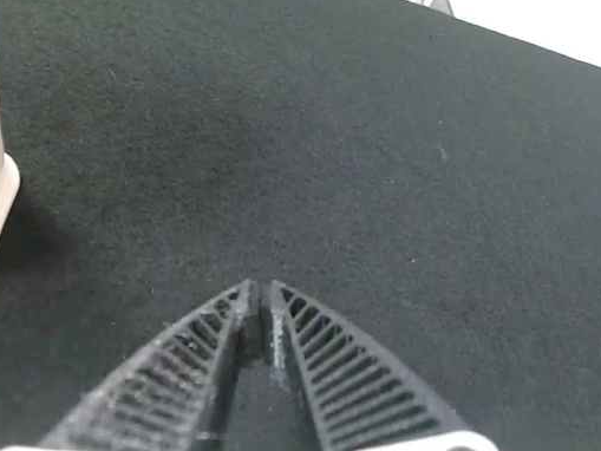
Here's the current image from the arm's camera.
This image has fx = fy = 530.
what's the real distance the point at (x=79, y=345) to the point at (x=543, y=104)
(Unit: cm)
35.2 cm
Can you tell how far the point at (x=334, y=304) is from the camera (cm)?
22.8 cm
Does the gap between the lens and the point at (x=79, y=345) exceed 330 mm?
no
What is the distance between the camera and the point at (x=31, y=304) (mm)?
193 mm
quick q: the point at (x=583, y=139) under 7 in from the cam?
no
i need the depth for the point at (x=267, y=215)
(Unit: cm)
24.8 cm
